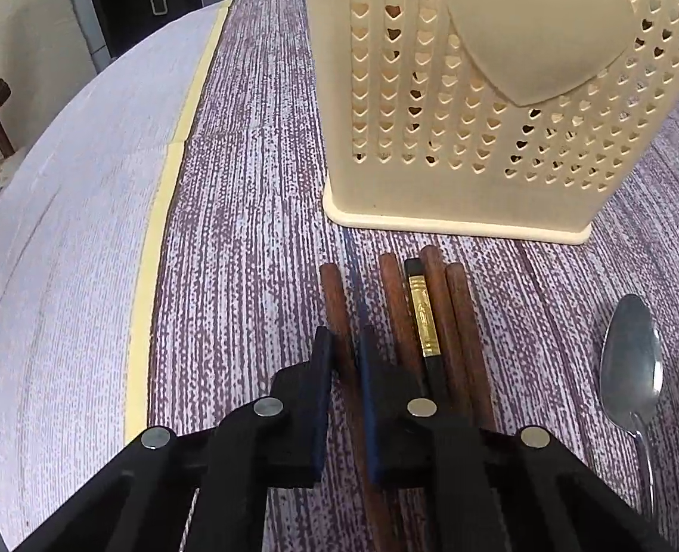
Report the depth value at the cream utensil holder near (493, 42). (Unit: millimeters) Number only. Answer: 76
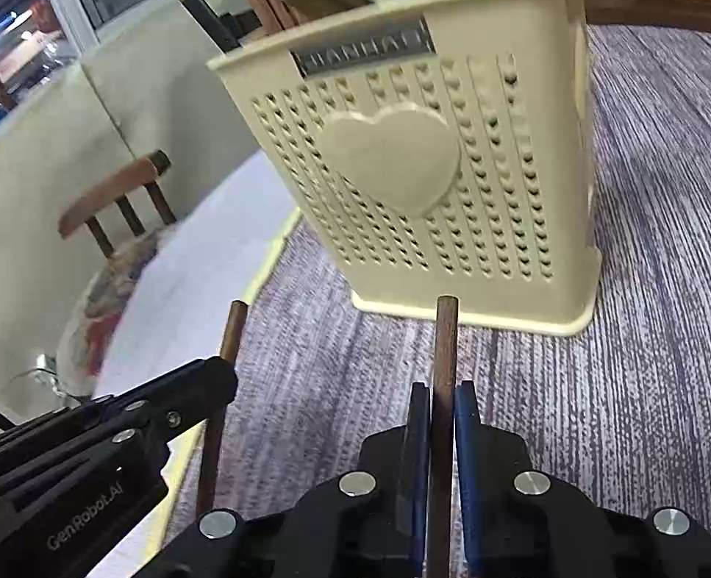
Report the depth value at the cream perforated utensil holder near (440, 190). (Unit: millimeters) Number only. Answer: 159
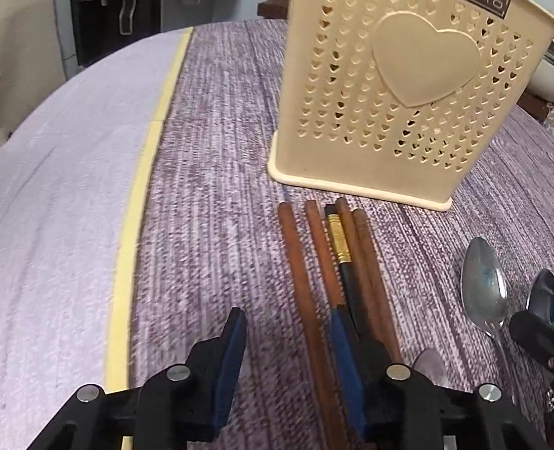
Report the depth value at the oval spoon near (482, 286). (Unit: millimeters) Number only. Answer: 138
